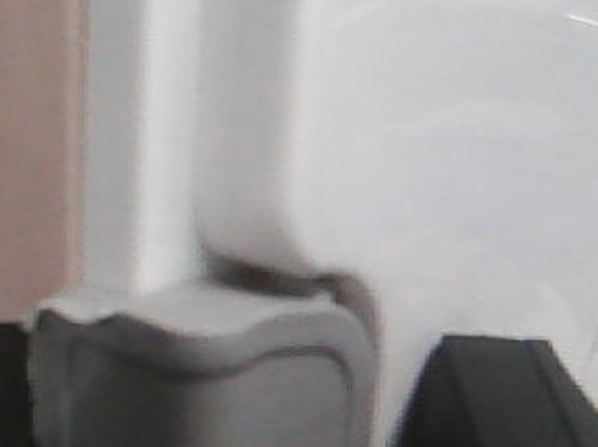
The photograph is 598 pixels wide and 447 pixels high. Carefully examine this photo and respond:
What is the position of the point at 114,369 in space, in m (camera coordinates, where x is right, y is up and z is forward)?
(-0.016, -0.013, 0.088)

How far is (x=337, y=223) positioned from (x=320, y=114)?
0.45 inches

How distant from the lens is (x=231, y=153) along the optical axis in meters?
0.10

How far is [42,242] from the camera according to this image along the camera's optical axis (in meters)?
0.10

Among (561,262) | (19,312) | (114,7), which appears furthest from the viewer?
(561,262)

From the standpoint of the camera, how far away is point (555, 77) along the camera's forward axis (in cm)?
12.8

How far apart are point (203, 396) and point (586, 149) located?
75mm

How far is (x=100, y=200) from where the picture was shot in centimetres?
9.6

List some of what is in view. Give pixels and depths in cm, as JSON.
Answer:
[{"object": "white bin", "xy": [425, 44], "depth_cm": 10.4}]

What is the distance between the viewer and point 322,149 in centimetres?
9.6

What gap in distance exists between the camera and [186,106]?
0.09m

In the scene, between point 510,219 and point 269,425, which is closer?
point 269,425

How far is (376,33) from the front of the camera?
97 mm

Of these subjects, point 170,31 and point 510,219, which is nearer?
point 170,31

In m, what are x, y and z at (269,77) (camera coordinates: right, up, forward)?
(-0.003, 0.013, 0.092)

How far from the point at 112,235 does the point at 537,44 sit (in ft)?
0.18

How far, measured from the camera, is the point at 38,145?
3.94 inches
